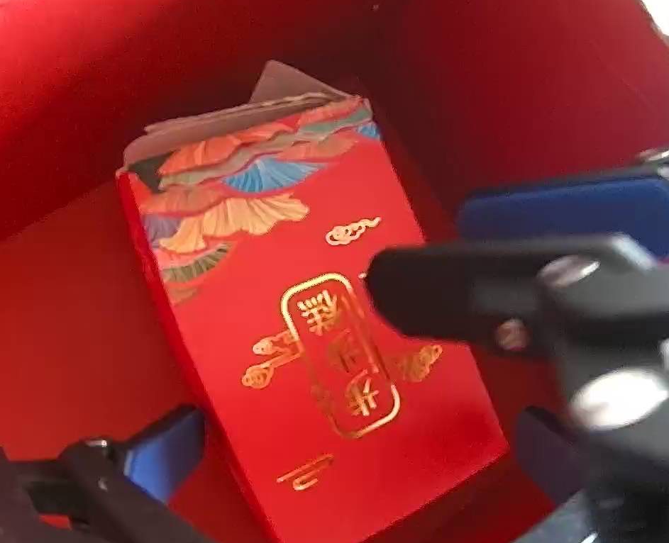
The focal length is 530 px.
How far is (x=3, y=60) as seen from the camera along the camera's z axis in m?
0.082

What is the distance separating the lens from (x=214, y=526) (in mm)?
167

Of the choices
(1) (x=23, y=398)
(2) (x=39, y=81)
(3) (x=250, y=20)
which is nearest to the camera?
(2) (x=39, y=81)

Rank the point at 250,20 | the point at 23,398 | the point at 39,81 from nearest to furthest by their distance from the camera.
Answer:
the point at 39,81
the point at 250,20
the point at 23,398

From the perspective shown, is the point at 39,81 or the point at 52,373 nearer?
the point at 39,81

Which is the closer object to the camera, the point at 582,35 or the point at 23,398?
the point at 582,35

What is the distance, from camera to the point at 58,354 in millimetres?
154

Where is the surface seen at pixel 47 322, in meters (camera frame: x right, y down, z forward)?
(-0.094, 0.016, 0.155)

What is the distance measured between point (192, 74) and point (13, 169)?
0.057 m

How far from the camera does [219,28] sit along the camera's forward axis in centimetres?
12.4

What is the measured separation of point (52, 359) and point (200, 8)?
0.116 m

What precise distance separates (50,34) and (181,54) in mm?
45

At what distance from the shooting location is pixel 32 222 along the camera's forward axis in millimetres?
160

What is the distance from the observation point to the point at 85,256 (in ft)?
0.534

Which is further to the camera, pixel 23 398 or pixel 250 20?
pixel 23 398

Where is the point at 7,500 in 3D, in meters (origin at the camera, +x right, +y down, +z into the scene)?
(-0.055, 0.037, 0.070)

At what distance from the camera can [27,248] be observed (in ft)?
0.517

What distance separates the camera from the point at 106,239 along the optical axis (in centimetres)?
16.7

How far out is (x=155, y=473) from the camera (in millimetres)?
110

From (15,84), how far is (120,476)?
0.081m

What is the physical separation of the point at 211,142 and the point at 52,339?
0.082 meters

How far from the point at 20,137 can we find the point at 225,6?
6.0cm

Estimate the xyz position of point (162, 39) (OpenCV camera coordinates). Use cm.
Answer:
(-4.2, -5.5, 11.3)
